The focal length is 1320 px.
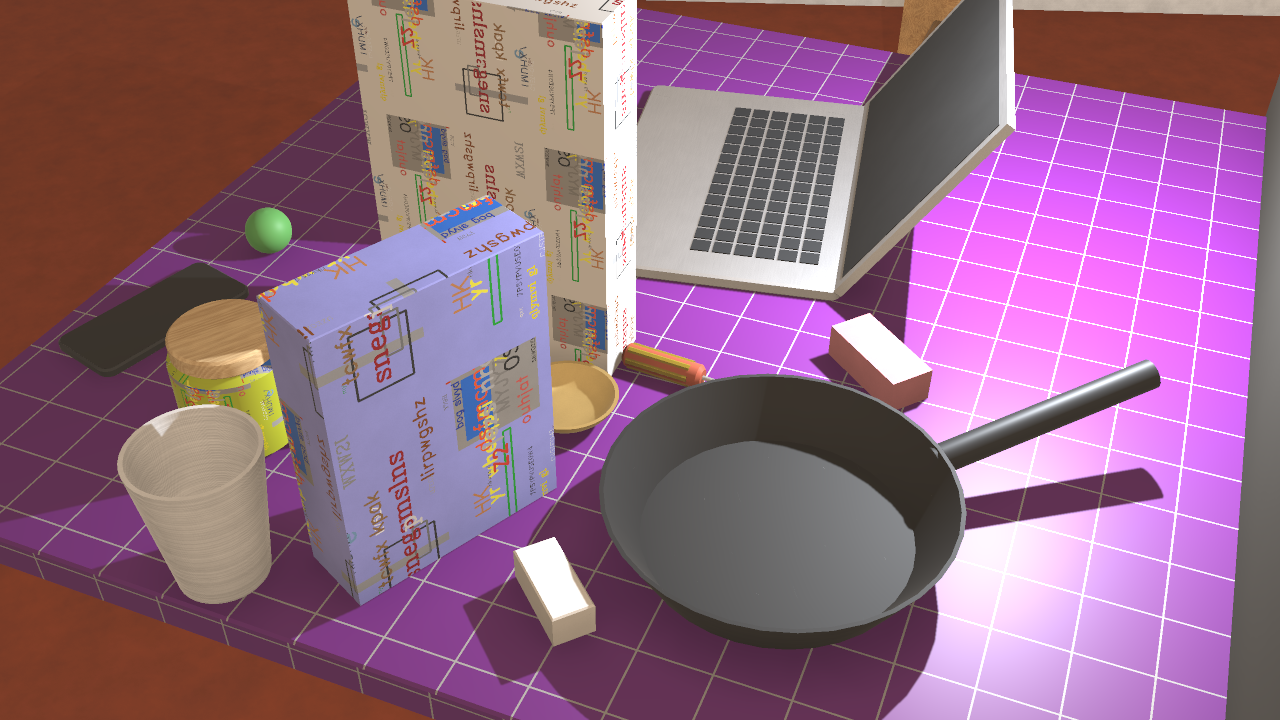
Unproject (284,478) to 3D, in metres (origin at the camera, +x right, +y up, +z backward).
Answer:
(-0.253, -0.084, -0.939)

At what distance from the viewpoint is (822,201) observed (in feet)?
3.955

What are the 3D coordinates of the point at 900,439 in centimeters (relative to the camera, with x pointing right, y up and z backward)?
(18.3, -5.6, -92.5)

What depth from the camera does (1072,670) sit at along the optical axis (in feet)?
2.658

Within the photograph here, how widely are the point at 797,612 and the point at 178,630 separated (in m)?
1.222

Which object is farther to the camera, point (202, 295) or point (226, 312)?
point (202, 295)

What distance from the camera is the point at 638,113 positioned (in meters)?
1.361

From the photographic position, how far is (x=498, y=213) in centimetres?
81.2

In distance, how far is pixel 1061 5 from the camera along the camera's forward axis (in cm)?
336.6

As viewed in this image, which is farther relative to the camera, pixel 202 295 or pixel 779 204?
pixel 779 204

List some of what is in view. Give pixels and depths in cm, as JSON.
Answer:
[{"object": "pan", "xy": [804, 500], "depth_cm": 91.8}, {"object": "ball", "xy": [268, 230], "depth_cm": 113.3}]

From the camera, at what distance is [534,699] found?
31.18 inches

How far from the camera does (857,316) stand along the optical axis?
109.1 centimetres

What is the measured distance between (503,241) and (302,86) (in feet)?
7.933

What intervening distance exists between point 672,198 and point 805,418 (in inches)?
12.88

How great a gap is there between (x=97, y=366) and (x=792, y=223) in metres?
0.592

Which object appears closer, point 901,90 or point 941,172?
point 941,172

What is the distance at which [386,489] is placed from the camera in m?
0.811
